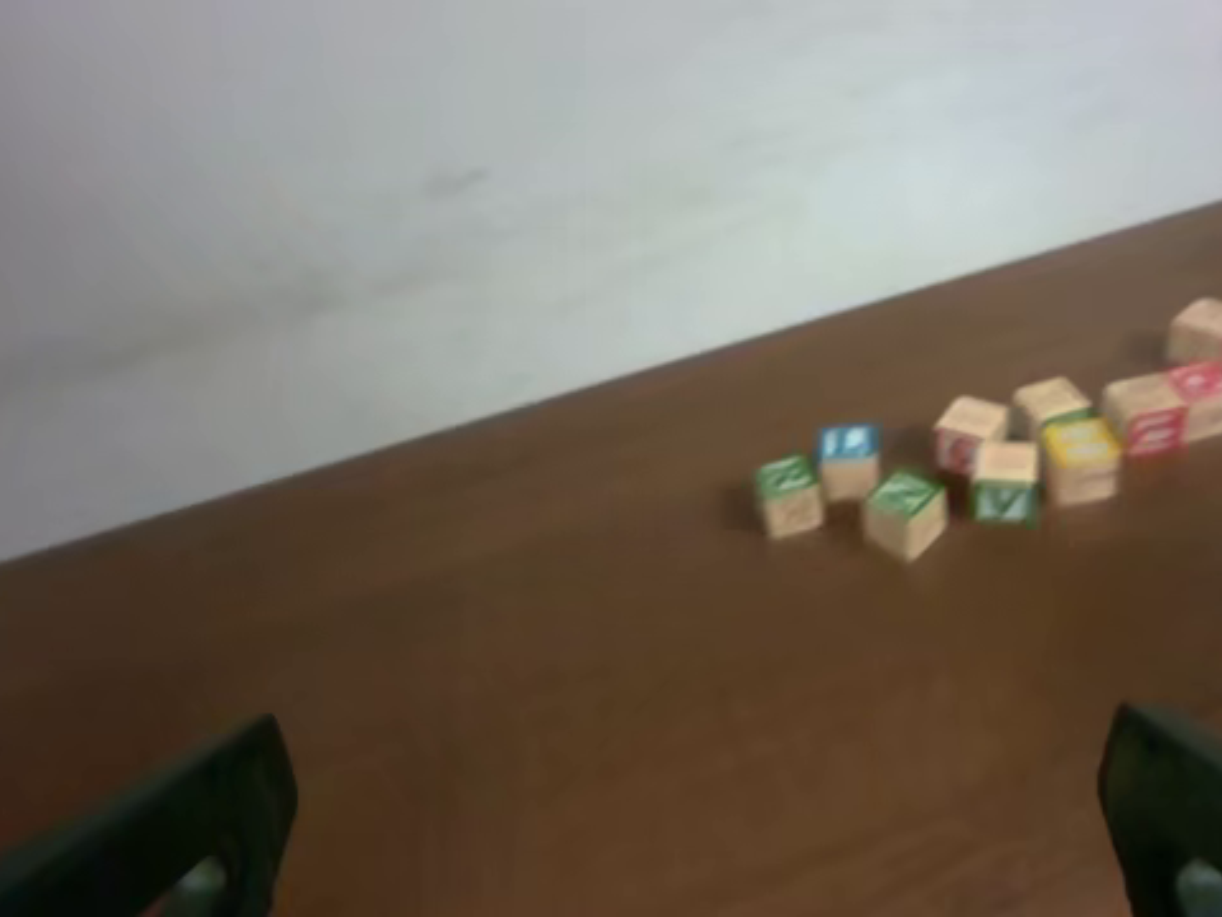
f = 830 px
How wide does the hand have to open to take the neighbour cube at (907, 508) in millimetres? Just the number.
45

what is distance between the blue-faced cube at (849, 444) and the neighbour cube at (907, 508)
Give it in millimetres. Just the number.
59

